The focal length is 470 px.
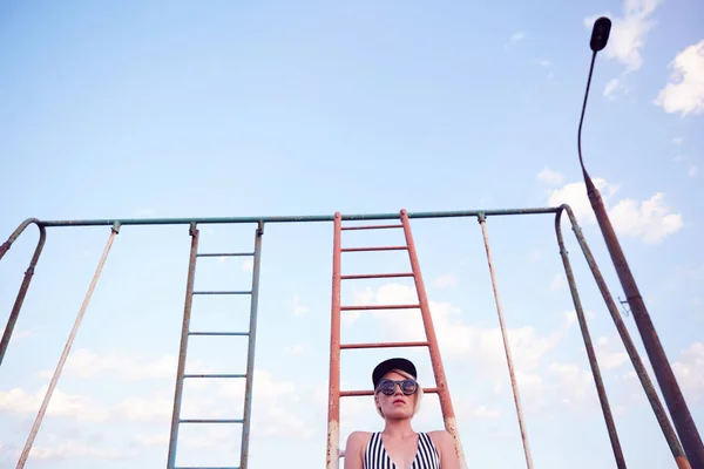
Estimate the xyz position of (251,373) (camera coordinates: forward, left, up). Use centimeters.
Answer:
(408, 87, -121)

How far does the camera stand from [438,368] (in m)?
3.12

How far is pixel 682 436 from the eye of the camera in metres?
2.24

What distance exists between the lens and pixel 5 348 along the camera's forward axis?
428cm

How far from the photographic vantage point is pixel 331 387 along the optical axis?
303 centimetres

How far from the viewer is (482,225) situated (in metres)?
4.54

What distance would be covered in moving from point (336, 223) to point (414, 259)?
945 mm

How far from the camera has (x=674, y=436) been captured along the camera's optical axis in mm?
3162

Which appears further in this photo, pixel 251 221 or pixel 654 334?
pixel 251 221

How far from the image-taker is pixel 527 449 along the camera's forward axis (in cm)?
347

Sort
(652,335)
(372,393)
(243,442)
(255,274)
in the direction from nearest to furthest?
(652,335) < (372,393) < (243,442) < (255,274)

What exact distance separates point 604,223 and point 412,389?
1.47 meters

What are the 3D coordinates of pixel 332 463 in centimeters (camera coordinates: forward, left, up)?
(272, 11, -133)

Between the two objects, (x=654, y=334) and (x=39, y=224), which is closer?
(x=654, y=334)

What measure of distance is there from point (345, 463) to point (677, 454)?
2.19 m

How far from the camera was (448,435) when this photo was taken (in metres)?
2.67

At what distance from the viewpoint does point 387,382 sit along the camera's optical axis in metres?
2.69

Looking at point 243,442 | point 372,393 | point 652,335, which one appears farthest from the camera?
point 243,442

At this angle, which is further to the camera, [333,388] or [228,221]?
[228,221]

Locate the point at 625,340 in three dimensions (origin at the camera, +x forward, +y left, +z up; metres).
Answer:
(3.54, -2.07, -0.80)

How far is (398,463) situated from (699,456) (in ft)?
4.60

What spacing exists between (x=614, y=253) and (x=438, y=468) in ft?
4.99

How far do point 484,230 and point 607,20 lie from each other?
2.11m
